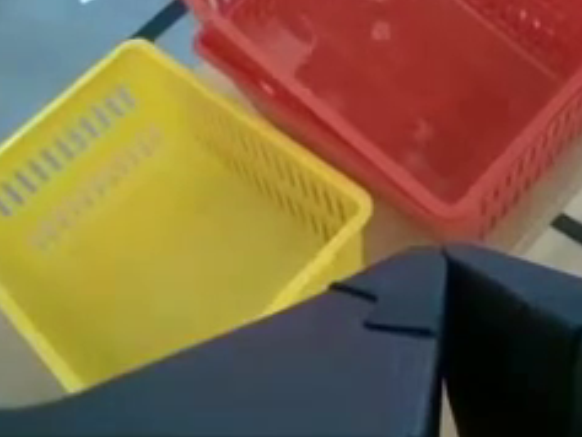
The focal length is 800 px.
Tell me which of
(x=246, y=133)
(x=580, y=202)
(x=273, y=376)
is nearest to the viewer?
(x=273, y=376)

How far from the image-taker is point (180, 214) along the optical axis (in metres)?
0.37

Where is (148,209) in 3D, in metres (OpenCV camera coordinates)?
(-0.065, -0.005, 0.376)

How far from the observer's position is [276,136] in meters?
0.31

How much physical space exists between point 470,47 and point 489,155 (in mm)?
56

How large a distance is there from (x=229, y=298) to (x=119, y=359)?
52 millimetres

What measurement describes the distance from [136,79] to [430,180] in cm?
13.8

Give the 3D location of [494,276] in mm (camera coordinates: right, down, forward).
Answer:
(22, 6, 86)

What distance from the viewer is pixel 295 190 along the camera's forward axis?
1.064 ft

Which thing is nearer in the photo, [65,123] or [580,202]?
[65,123]

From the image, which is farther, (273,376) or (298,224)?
(298,224)

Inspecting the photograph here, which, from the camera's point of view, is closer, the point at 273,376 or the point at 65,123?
the point at 273,376

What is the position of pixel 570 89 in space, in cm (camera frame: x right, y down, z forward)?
(10.2, -4.7, 27.9)

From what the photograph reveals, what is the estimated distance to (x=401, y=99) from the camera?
1.168 ft

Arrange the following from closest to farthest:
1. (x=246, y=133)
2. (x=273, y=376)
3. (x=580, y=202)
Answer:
(x=273, y=376)
(x=246, y=133)
(x=580, y=202)

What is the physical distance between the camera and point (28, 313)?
314 millimetres

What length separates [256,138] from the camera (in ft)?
1.04

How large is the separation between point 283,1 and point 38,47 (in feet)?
6.08

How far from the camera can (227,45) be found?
322mm

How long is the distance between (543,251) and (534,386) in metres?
0.42

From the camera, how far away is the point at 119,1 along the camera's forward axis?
6.875 feet

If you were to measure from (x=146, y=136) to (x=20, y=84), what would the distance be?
1.76 meters

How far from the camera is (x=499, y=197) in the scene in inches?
11.26
